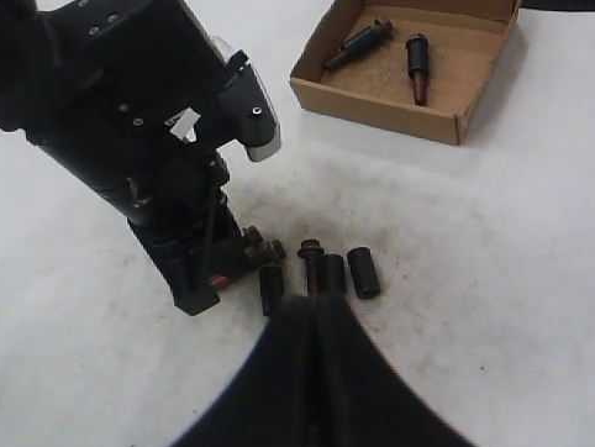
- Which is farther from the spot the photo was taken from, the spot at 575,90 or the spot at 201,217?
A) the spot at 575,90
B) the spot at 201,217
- A) the spot at 575,90
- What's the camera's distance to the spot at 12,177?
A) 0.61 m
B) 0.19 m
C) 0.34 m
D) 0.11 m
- A) 0.61 m
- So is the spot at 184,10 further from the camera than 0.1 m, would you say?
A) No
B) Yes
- B) Yes
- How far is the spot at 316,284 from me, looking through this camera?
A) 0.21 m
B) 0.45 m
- B) 0.45 m
